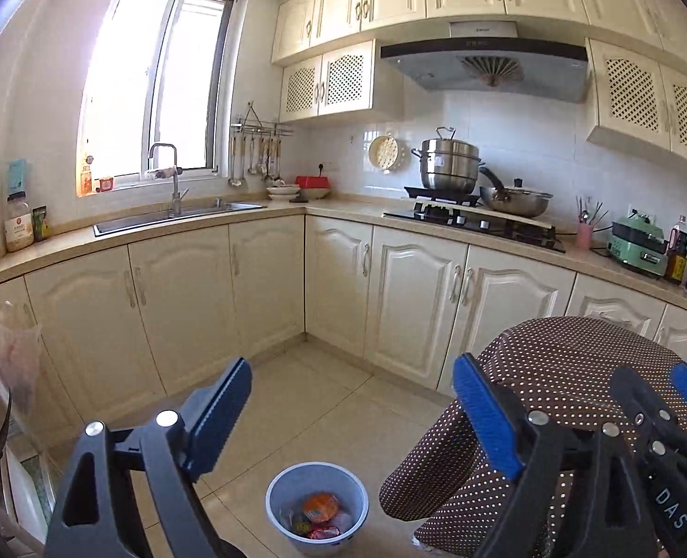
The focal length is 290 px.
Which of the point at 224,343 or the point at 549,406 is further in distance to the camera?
the point at 224,343

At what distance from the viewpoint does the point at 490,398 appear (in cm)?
8.3

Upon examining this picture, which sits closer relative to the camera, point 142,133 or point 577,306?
point 577,306

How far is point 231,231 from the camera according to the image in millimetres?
1086

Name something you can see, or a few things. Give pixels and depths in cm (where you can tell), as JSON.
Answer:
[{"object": "pale blue bin", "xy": [317, 506], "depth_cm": 61.4}, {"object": "sink", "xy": [176, 215]}]

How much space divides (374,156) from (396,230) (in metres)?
0.785

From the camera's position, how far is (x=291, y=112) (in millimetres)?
1616

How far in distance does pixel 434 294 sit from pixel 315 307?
26.66 inches

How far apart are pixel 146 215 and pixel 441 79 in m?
1.632

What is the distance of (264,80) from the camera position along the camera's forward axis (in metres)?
1.497

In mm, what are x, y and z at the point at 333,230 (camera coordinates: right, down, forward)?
(-44, -222, 1301)

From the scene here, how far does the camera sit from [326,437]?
1006mm

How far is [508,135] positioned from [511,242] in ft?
2.414

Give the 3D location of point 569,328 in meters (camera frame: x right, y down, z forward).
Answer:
(0.462, 0.101, 0.446)

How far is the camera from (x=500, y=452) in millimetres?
69

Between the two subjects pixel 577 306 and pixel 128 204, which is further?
pixel 128 204

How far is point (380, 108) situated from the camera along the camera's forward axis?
4.339 feet

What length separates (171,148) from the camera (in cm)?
121.3
